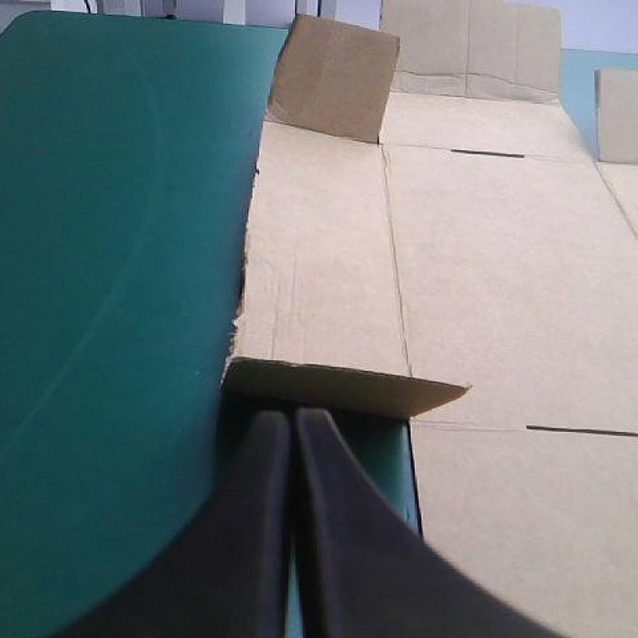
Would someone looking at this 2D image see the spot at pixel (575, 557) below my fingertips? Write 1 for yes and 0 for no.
1
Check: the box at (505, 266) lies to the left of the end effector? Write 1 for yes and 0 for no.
0
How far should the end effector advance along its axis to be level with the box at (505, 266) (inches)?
12.7
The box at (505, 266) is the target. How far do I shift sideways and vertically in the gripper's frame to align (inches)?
right 5.9 and down 2.9
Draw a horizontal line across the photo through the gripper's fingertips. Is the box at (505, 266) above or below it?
above
